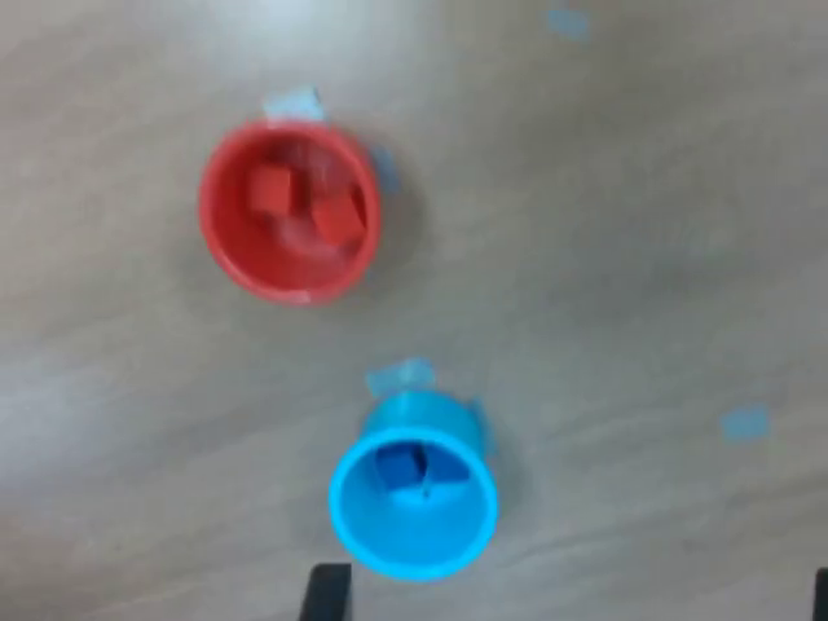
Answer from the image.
Input: If this photo were flipped horizontally, which side of the red plastic cup at (x=272, y=249) would the light blue plastic cup at (x=412, y=497) appear on, right or left?
Output: Left
Input: If the red plastic cup at (x=272, y=249) gets towed away from the middle of the image, which side goes first, right or left?
Output: Left
Input: Scanning this photo from top to bottom, which do you reach first, the light blue plastic cup at (x=412, y=497) or the red plastic cup at (x=272, y=249)?
Output: The red plastic cup
